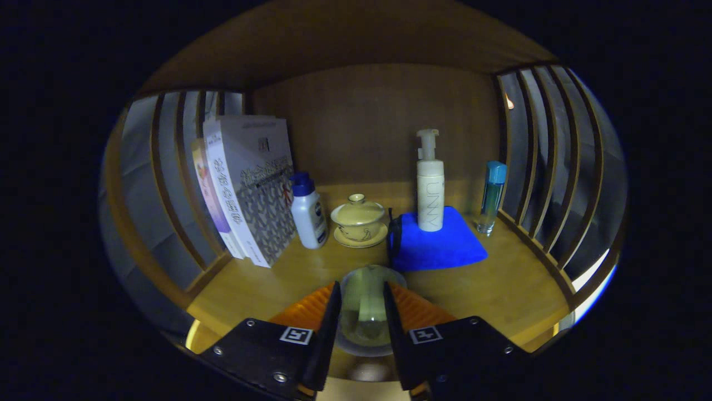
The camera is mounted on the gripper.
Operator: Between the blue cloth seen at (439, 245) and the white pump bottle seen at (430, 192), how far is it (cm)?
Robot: Roughly 9.2 cm in a straight line.
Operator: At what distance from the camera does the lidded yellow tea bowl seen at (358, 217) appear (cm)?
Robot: About 25.5 cm.
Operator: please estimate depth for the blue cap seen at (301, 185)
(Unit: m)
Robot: Close to 0.245 m.
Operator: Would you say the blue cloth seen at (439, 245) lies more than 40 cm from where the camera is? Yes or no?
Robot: No.
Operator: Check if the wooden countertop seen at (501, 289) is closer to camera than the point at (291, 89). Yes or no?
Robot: Yes.
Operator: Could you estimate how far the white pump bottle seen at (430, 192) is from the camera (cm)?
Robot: I'd say 26.1 cm.
